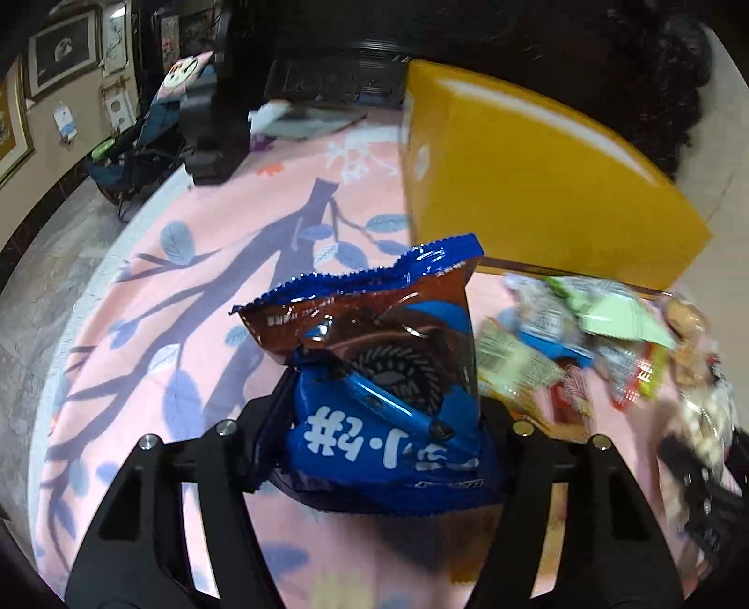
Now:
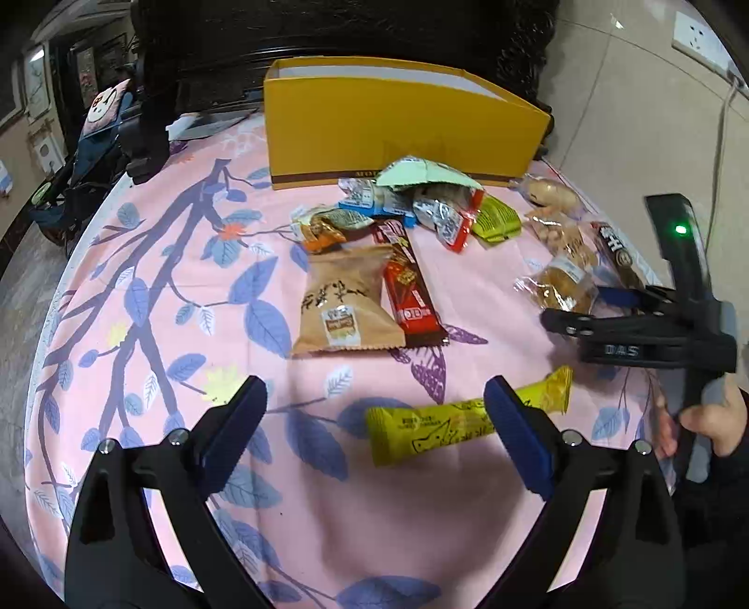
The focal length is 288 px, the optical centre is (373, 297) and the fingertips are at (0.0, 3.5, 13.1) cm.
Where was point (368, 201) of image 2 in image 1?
[554, 332]
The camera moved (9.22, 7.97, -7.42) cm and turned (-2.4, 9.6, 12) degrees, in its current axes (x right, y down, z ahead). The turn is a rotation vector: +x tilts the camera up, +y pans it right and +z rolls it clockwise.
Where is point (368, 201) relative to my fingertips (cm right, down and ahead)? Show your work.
Same point in image 1: (554, 332)
Lens distortion: too large to triangulate
Depth ≈ 24.4 cm
Right of the camera ≈ -0.5 cm
Down from the camera ≈ -8.5 cm
From the fingertips = (right, down, depth) - fingertips = (-0.5, -8.5, 24.4) - (0.0, 3.5, 13.1) = (-0.5, -12.0, 11.3) cm
Between the fingers? no
